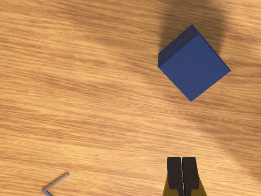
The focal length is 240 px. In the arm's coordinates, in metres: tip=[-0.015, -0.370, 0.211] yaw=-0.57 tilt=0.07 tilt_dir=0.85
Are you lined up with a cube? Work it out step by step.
Cube: at (192, 63)
Going straight down, the gripper lands at: (172, 85)
Gap right in the image ≈ 0.013 m
Gap up in the image ≈ 0.038 m
Image right, in the arm's axes = (cos(yaw), sin(yaw)) = (cos(-0.57), sin(-0.57)) = (0.842, -0.540)
Image up, in the arm's axes = (-sin(yaw), cos(yaw)) = (0.540, 0.842)
Move = gap right · image right + gap up · image up = 0.013 · (0.842, -0.540) + 0.038 · (0.540, 0.842) = (0.031, 0.025) m
Target = tip + move = (-0.015, -0.370) + (0.031, 0.025) = (0.016, -0.345) m
Distance to move = √(0.031² + 0.025²) = 0.040 m
Lined up (within 0.02 m)? 0.040 ≥ 0.02, so no
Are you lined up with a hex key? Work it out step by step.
Hex key: at (52, 185)
Going straight down, the gripper lands at: (172, 85)
Gap right in the image ≈ -0.143 m
Gap up in the image ≈ -0.127 m
Image right, in the arm's axes = (cos(yaw), sin(yaw)) = (cos(-0.57), sin(-0.57)) = (0.842, -0.540)
Image up, in the arm's axes = (-sin(yaw), cos(yaw)) = (0.540, 0.842)
Move = gap right · image right + gap up · image up = -0.143 · (0.842, -0.540) + (-0.127) · (0.540, 0.842) = (-0.189, -0.030) m
Target = tip + move = (-0.015, -0.370) + (-0.189, -0.030) = (-0.204, -0.400) m
Distance to move = √((-0.189)² + (-0.030)²) = 0.191 m
Lined up (within 0.02 m)? 0.191 ≥ 0.02, so no
